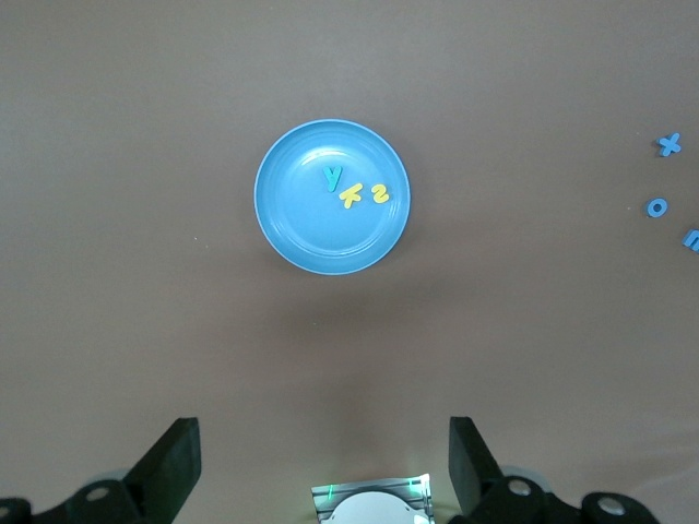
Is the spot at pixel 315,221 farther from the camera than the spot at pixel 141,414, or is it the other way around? The spot at pixel 141,414.
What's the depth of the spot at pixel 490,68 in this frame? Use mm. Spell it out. Five hundred sixteen millimetres.
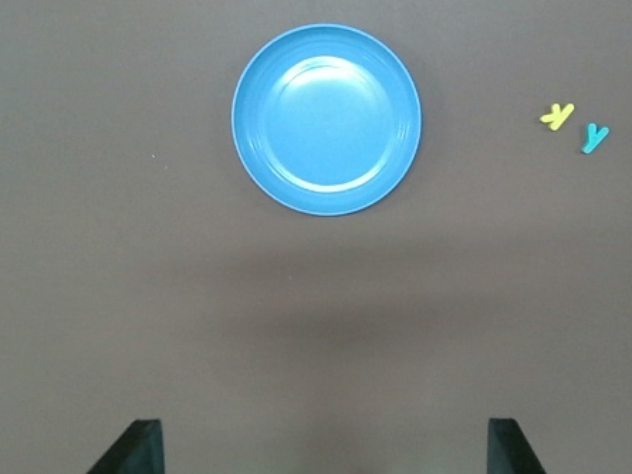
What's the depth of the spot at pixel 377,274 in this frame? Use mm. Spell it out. Six hundred thirty-two millimetres.
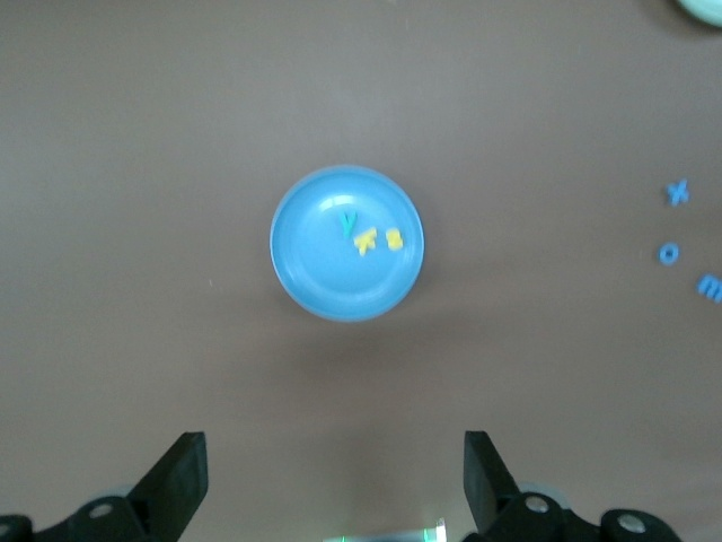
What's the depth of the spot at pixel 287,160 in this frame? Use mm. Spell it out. Five hundred sixty-four millimetres.
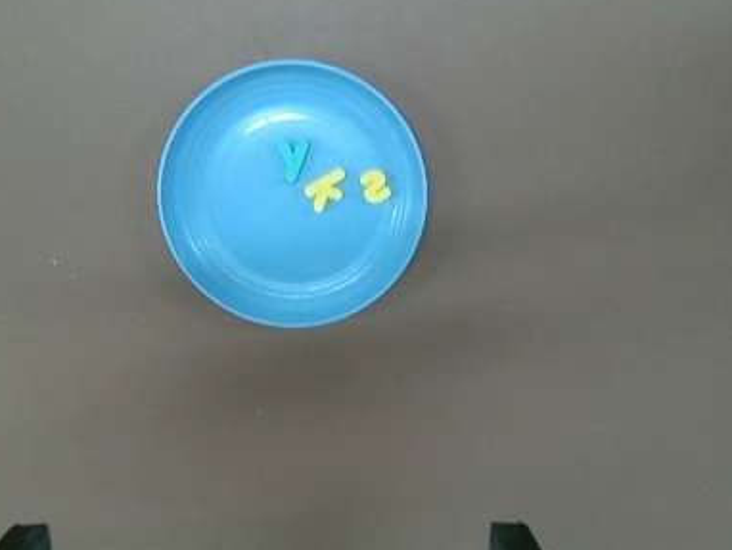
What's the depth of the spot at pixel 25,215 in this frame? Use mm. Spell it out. Five hundred fifty-six millimetres.
